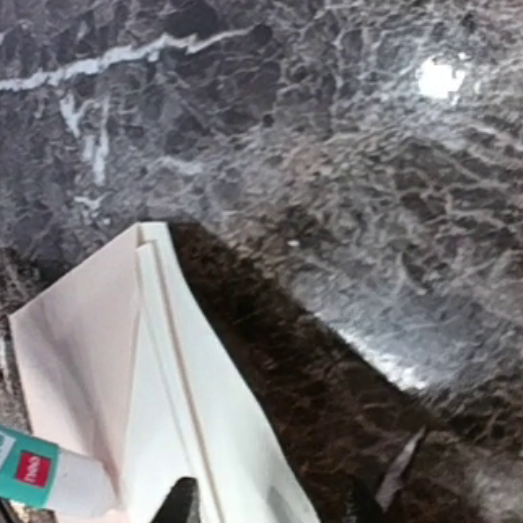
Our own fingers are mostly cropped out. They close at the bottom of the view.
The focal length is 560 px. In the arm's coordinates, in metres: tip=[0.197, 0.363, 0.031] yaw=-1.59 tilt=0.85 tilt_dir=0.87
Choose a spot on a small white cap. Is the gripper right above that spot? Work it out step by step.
Small white cap: pixel (80, 491)
Going straight down, the gripper lands at: (335, 466)
Offset right in the image ≈ -0.086 m
Offset up in the image ≈ -0.031 m
Image right, in the arm's axes = (cos(yaw), sin(yaw)) = (cos(-1.59), sin(-1.59)) = (-0.019, -1.000)
Image up, in the arm's axes = (-sin(yaw), cos(yaw)) = (1.000, -0.019)
Move = offset right × image right + offset up × image up = -0.086 × (-0.019, -1.000) + (-0.031) × (1.000, -0.019) = (-0.029, 0.087) m
New position = tip + move = (0.197, 0.363) + (-0.029, 0.087) = (0.168, 0.450) m
Distance to move = √((-0.029)² + 0.087²) = 0.092 m
Lined up (within 0.02 m)? 0.092 ≥ 0.02, so no
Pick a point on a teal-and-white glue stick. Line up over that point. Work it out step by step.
Teal-and-white glue stick: pixel (0, 460)
Going straight down, the gripper lands at: (335, 466)
Offset right in the image ≈ -0.095 m
Offset up in the image ≈ -0.018 m
Image right, in the arm's axes = (cos(yaw), sin(yaw)) = (cos(-1.59), sin(-1.59)) = (-0.019, -1.000)
Image up, in the arm's axes = (-sin(yaw), cos(yaw)) = (1.000, -0.019)
Move = offset right × image right + offset up × image up = -0.095 × (-0.019, -1.000) + (-0.018) × (1.000, -0.019) = (-0.016, 0.095) m
New position = tip + move = (0.197, 0.363) + (-0.016, 0.095) = (0.181, 0.458) m
Distance to move = √((-0.016)² + 0.095²) = 0.096 m
Lined up to begin with (within 0.02 m)? 0.096 ≥ 0.02, so no
